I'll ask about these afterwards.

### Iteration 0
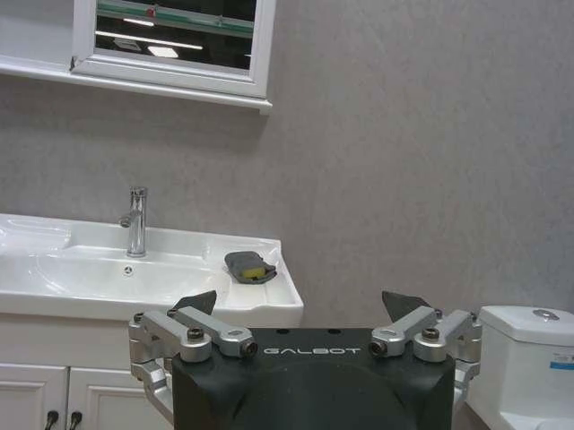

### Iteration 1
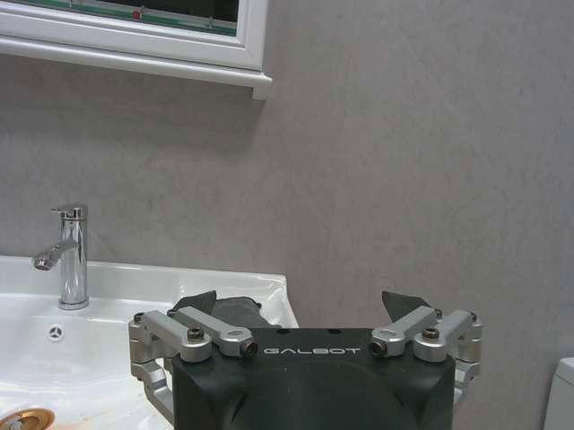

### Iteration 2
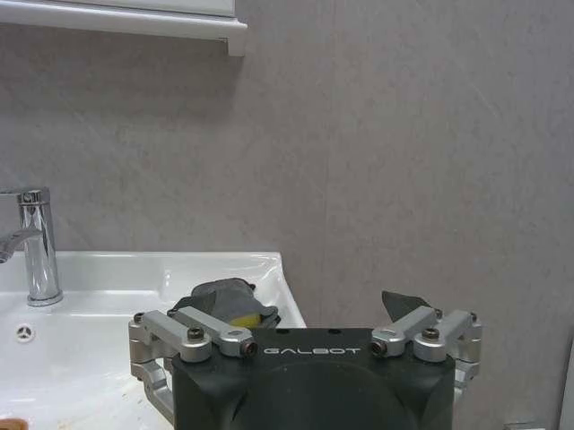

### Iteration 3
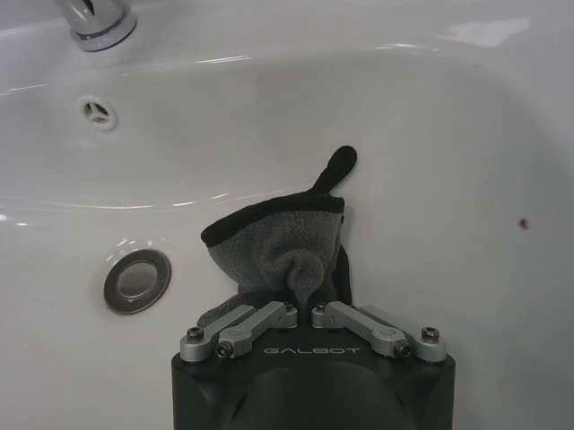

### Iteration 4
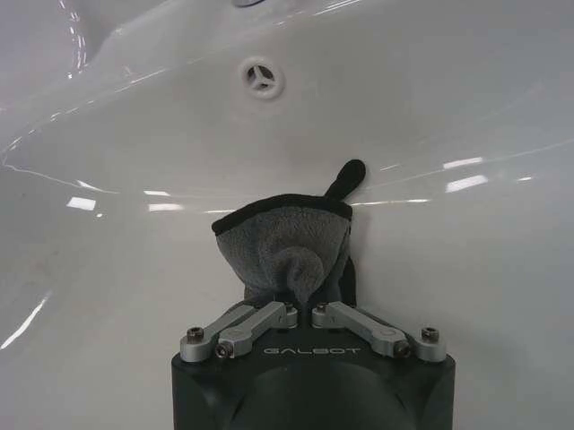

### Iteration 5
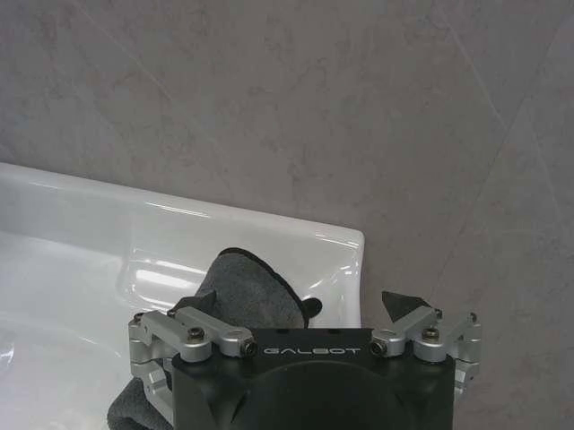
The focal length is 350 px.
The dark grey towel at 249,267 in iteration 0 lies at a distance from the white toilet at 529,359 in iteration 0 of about 866 millimeters.
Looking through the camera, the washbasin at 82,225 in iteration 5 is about 347 millimeters away.
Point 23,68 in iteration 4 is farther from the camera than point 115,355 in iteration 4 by 66 millimeters.
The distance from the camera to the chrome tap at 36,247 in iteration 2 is 555 millimeters.
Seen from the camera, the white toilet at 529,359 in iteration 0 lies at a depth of 1010 millimeters.
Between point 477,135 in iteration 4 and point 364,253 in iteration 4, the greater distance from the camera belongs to point 364,253 in iteration 4.
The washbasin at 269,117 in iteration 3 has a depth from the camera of 248 millimeters.
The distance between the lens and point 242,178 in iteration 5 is 330 millimeters.
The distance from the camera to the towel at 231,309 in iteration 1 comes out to 600 millimeters.
